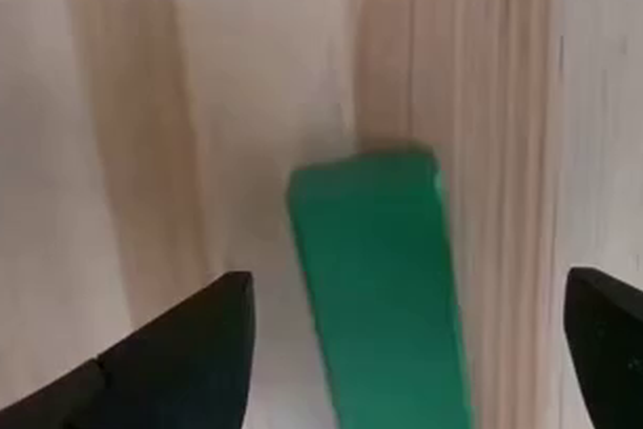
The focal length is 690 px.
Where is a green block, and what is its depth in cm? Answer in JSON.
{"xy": [366, 200], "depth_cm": 10.9}
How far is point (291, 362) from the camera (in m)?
0.136
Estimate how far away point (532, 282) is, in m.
0.131
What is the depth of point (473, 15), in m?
0.111
